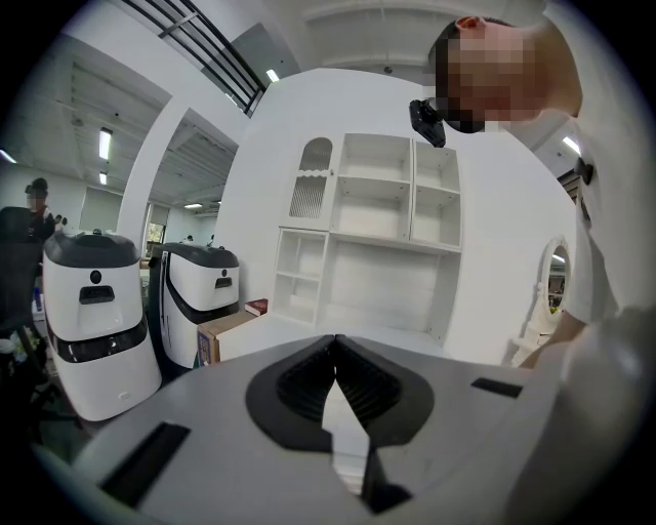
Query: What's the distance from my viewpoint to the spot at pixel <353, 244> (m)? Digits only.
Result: 1.04
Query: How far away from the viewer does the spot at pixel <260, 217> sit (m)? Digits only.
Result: 1.28
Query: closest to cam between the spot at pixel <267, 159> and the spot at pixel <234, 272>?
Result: spot at pixel <234, 272>
